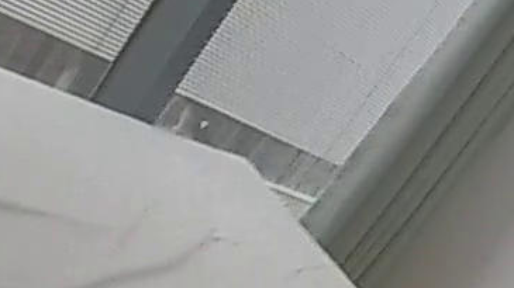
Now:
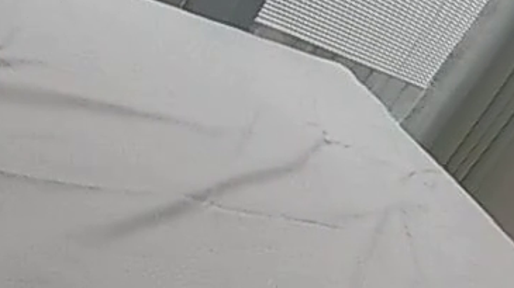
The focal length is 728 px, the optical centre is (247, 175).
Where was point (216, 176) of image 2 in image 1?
[91, 274]
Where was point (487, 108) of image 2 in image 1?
[399, 192]
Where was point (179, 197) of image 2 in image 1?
out of view
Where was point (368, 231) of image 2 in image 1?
out of view
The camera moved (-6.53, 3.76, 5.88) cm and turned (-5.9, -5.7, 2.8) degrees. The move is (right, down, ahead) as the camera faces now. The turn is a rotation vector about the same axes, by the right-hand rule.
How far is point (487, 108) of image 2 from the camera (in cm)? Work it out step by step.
Match in image 1: (399, 192)
Lens distortion: too large to triangulate
Estimated depth ≈ 206.0 cm
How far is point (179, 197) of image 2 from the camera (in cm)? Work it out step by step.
Match in image 1: out of view, so can't triangulate
Estimated depth ≈ 79.1 cm
